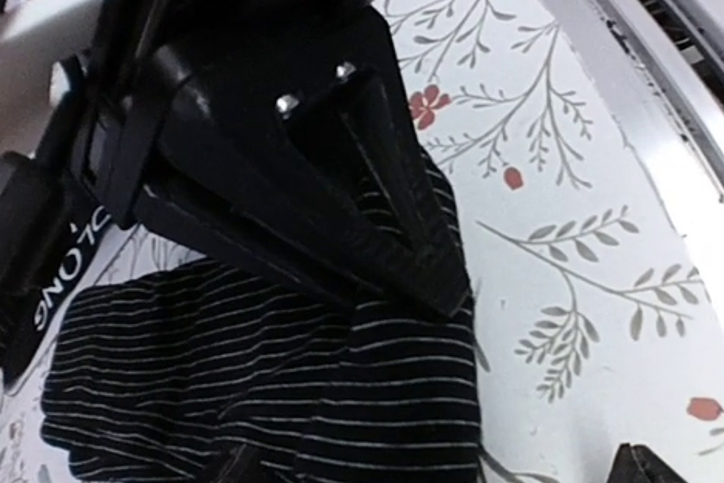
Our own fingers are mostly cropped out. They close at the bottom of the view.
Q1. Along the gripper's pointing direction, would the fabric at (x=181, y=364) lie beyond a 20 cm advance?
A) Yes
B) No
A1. B)

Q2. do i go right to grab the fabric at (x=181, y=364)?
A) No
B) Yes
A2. A)

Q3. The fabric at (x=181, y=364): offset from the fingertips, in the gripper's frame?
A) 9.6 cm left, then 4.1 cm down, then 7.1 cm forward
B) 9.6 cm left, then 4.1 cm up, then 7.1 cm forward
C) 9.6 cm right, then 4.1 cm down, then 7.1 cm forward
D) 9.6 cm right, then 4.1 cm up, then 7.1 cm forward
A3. A)

